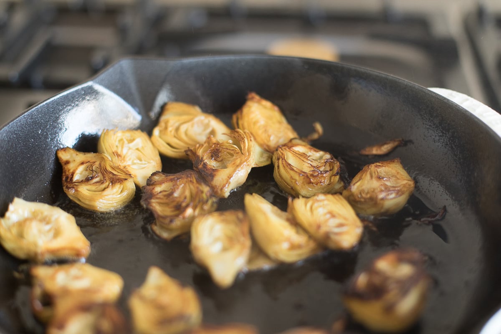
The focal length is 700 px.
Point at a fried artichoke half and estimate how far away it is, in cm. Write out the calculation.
Position in the image: (71, 286)
Endpoints: (32, 291), (122, 281)
Span in pixels = √((122 - 32)² + (291 - 281)²) = 91 px
Real span ≈ 4.5 cm
Depth = focal length · real span / span in pixels = 700 · 4.5 / 91 = 34.6 cm
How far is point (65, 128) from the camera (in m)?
0.43
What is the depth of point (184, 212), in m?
0.38
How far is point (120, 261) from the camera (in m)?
0.38
